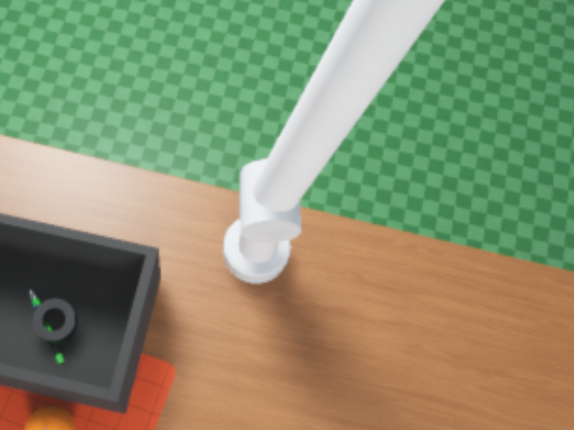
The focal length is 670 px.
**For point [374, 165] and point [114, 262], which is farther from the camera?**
Point [374, 165]

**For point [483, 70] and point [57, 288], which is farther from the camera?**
Point [483, 70]

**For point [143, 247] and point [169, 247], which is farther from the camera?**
Point [169, 247]

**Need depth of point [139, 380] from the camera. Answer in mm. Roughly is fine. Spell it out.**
Eight hundred eighty-one millimetres

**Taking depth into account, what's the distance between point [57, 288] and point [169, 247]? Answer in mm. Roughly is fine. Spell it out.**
One hundred seventy-two millimetres

